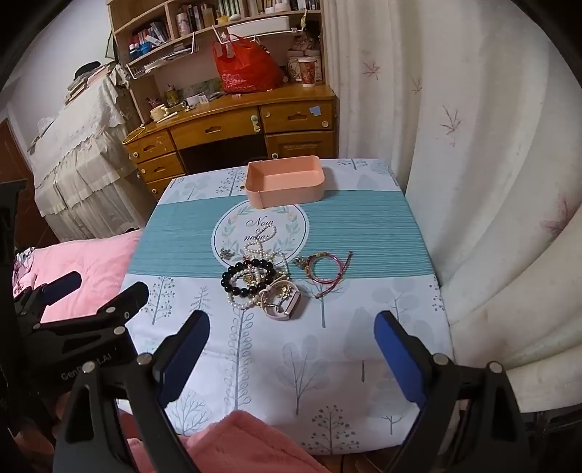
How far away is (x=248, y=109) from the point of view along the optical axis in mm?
857

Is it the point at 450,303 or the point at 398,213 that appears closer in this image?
the point at 450,303

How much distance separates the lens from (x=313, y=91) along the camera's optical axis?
0.859m

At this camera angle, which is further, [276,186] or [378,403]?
[276,186]

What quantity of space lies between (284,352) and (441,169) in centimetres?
38.3

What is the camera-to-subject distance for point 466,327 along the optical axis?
24.0 centimetres

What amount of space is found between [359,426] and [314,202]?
435mm

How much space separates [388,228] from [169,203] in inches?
22.15

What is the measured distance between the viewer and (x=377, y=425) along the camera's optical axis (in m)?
0.221

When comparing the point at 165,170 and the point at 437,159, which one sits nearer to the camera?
the point at 437,159

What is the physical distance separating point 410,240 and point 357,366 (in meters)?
0.260

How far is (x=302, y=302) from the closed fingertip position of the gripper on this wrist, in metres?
0.225

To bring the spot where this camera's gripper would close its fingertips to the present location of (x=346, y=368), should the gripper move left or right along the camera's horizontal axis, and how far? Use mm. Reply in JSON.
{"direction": "right", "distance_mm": 76}

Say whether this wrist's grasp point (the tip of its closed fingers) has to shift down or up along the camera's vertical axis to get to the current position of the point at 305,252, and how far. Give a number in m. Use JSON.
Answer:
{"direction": "up", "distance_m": 0.034}

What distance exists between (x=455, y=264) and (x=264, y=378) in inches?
14.11

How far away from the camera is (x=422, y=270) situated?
35.4 cm

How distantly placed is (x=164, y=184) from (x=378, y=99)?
4.077ft

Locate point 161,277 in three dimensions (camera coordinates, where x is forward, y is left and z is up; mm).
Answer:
(406, 273, -55)

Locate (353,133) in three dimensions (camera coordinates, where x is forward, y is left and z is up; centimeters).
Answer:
(64.7, -20.5, 38.9)

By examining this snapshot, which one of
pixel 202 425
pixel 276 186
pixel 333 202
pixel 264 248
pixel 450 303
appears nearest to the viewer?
pixel 202 425

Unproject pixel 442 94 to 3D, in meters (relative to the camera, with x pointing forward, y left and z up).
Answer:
(0.210, -0.224, 0.233)

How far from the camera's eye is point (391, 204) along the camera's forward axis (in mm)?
455

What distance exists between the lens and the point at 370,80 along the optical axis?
0.483 metres

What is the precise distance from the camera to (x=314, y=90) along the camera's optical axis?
0.864 m

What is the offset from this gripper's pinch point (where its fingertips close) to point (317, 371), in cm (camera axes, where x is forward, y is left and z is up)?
(15.4, -3.5, -13.5)

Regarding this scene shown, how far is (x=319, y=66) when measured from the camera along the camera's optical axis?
925mm

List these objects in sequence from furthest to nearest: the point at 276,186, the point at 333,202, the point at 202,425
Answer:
the point at 276,186, the point at 333,202, the point at 202,425
